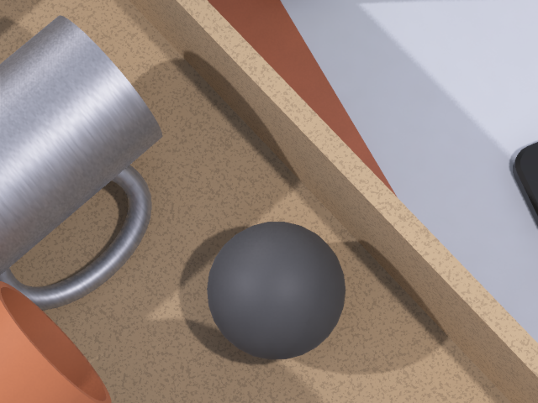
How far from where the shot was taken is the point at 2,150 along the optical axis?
0.630 meters

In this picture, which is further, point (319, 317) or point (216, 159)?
point (216, 159)

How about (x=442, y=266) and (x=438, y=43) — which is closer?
(x=442, y=266)

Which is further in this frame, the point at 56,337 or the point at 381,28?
the point at 381,28

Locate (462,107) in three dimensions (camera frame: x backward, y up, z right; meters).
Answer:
(-0.720, 0.042, 0.086)

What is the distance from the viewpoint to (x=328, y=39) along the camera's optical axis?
0.729 m

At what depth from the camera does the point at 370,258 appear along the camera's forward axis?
27.46 inches

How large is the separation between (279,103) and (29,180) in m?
0.103

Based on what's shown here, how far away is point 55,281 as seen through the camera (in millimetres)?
697

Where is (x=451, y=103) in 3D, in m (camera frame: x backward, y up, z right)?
(-0.720, 0.043, 0.081)

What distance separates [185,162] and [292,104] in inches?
3.38

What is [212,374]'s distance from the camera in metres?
0.685

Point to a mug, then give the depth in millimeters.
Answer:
(68, 152), 637 millimeters

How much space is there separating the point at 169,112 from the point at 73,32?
0.273 ft

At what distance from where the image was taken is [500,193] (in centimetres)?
70.9

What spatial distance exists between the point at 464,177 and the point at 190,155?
0.121m

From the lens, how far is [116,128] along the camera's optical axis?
2.112 feet

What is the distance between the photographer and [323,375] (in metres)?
0.684
